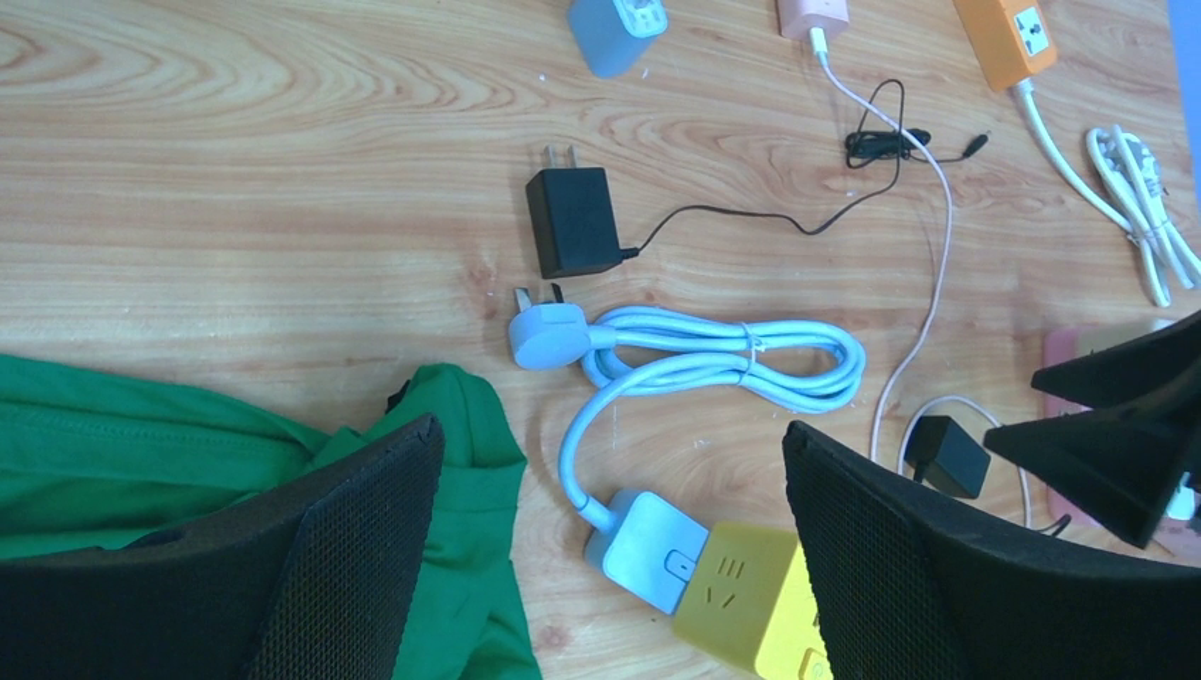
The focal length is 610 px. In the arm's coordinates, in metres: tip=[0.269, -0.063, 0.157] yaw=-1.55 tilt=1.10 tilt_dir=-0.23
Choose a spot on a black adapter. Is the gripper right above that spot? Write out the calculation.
Black adapter: pixel (948, 459)
Where the gripper would land: (483, 433)
Offset right in the image ≈ 0.298 m
Offset up in the image ≈ -0.008 m
Image right, in the arm's axes = (cos(yaw), sin(yaw)) = (cos(-1.55), sin(-1.55)) = (0.021, -1.000)
Image up, in the arm's axes = (-sin(yaw), cos(yaw)) = (1.000, 0.021)
Move = offset right × image right + offset up × image up = 0.298 × (0.021, -1.000) + (-0.008) × (1.000, 0.021) = (-0.002, -0.298) m
Target = tip + move = (0.269, -0.063) + (-0.002, -0.298) = (0.267, -0.361) m
Distance to move = √((-0.002)² + (-0.298)²) = 0.298 m
Lined up (within 0.02 m)? 0.298 ≥ 0.02, so no
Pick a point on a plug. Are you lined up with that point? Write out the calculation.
Plug: pixel (643, 551)
Where the gripper would land: (483, 433)
Offset right in the image ≈ 0.077 m
Offset up in the image ≈ -0.053 m
Image right, in the arm's axes = (cos(yaw), sin(yaw)) = (cos(-1.55), sin(-1.55)) = (0.021, -1.000)
Image up, in the arm's axes = (-sin(yaw), cos(yaw)) = (1.000, 0.021)
Move = offset right × image right + offset up × image up = 0.077 × (0.021, -1.000) + (-0.053) × (1.000, 0.021) = (-0.051, -0.078) m
Target = tip + move = (0.269, -0.063) + (-0.051, -0.078) = (0.218, -0.141) m
Distance to move = √((-0.051)² + (-0.078)²) = 0.093 m
Lined up (within 0.02 m)? 0.093 ≥ 0.02, so no
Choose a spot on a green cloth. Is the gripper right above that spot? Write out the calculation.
Green cloth: pixel (131, 454)
Where the gripper would land: (483, 433)
Offset right in the image ≈ -0.125 m
Offset up in the image ≈ -0.011 m
Image right, in the arm's axes = (cos(yaw), sin(yaw)) = (cos(-1.55), sin(-1.55)) = (0.021, -1.000)
Image up, in the arm's axes = (-sin(yaw), cos(yaw)) = (1.000, 0.021)
Move = offset right × image right + offset up × image up = -0.125 × (0.021, -1.000) + (-0.011) × (1.000, 0.021) = (-0.014, 0.125) m
Target = tip + move = (0.269, -0.063) + (-0.014, 0.125) = (0.255, 0.062) m
Distance to move = √((-0.014)² + 0.125²) = 0.126 m
Lined up (within 0.02 m)? 0.126 ≥ 0.02, so no
